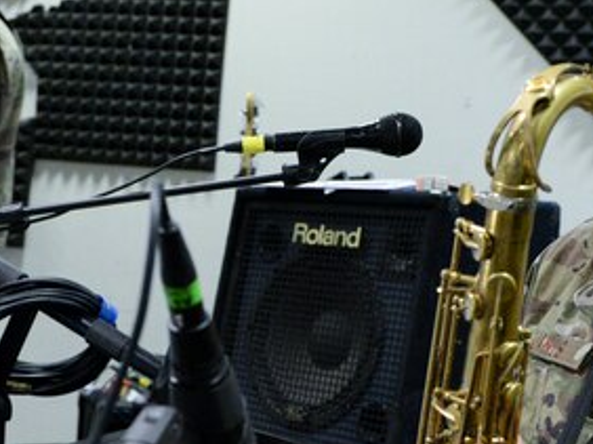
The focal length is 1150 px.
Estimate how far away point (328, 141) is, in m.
1.557
